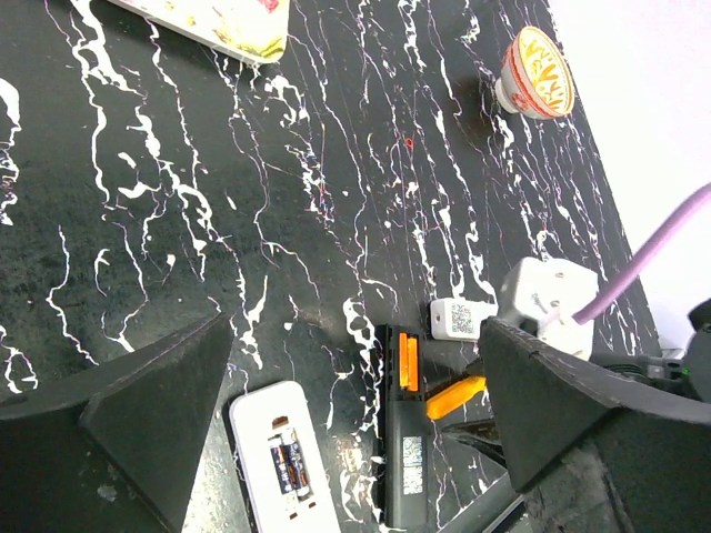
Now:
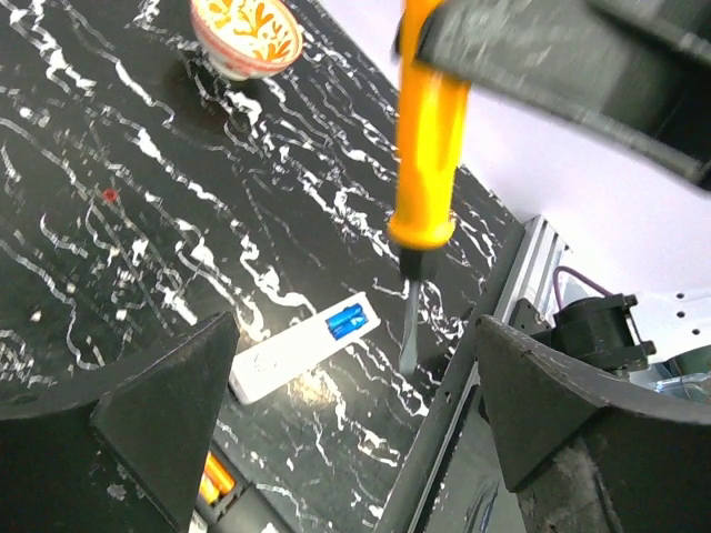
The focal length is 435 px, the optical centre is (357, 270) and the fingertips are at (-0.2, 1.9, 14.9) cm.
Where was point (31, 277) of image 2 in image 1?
[352, 167]
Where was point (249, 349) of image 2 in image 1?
[452, 298]
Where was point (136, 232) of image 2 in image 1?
[414, 176]
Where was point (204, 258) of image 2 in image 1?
[445, 220]
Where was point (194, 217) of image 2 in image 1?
[449, 188]
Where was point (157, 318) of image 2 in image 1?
[405, 241]
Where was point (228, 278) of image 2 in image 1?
[454, 243]
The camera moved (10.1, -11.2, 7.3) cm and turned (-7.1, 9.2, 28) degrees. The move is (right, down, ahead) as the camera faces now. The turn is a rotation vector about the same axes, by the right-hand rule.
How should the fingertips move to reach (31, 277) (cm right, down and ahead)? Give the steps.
Match in image 1: (352, 167)
Lens distortion: small
Without the rotation = (352, 167) rotated by (7.1, -9.2, -28) degrees = (218, 140)
Parallax in x = 218 - 31 = 187 px
Pixels from centre = 218 - 357 = -139 px
Depth = (focal length * move right - pixels from centre * move ahead) / parallax = (435 * 10.1 - (-139) * 7.3) / 187 = (4393.5 - (-1014.7)) / 187 = 5408.2 / 187 = 28.9 cm
Right of the camera ~ -22.0 cm
Down from the camera ~ 0.4 cm
From the fingertips = (right, down, depth) - fingertips = (-22.0, 0.4, 28.9) - (-0.2, 1.9, 14.9) = (-21.8, -1.5, 14.0) cm
Between the fingers? no
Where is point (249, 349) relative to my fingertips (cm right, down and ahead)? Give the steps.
Match in image 1: (452, 298)
Lens distortion: small
Without the rotation = (452, 298) rotated by (7.1, -9.2, -28) degrees = (373, 215)
Parallax in y = 215 - 349 = -134 px
Pixels from centre = 215 - 270 = -55 px
Depth = (focal length * move down - pixels from centre * move ahead) / parallax = (435 * (-11.2) - (-55) * 7.3) / (-134) = (-4872 - (-401.5)) / (-134) = -4470.5 / (-134) = 33.4 cm
Right of the camera = (x - centre x) * depth / focal length = (249 - 357) * 33.4 / 435 = -8.3 cm
Down from the camera = (y - centre y) * depth / focal length = (349 - 270) * 33.4 / 435 = 6.1 cm
From the fingertips = (right, down, depth) - fingertips = (-8.3, 6.1, 33.4) - (-0.2, 1.9, 14.9) = (-8.1, 4.2, 18.5) cm
Between the fingers? no
